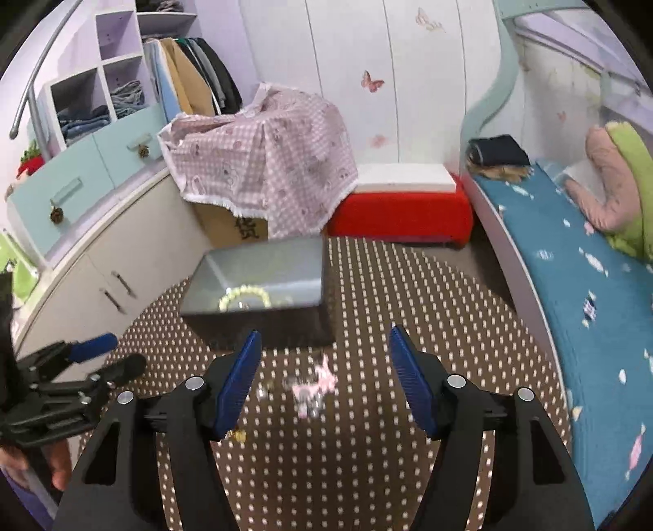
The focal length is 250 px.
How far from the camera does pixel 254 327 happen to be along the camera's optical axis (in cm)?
21.6

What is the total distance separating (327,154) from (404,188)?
42.0cm

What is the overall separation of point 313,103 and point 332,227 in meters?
0.651

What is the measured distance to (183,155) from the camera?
0.762 metres

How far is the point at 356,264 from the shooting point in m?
0.315

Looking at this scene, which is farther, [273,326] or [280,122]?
[280,122]

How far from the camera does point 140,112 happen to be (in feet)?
2.164

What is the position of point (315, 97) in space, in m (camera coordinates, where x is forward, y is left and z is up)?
(0.999, 0.032, 0.832)

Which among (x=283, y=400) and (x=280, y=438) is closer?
(x=280, y=438)

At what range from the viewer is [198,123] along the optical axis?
2.648ft

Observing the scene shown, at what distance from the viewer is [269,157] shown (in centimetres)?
69.4

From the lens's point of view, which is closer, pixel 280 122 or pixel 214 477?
pixel 214 477

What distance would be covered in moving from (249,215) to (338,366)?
69.0 cm

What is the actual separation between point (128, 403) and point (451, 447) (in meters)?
0.095

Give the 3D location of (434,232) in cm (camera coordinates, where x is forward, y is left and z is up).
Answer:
(124.2, -59.9, 21.1)

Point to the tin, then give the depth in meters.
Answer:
(261, 282), 0.220 meters

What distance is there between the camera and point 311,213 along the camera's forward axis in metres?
0.936

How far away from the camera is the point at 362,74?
1.032 meters
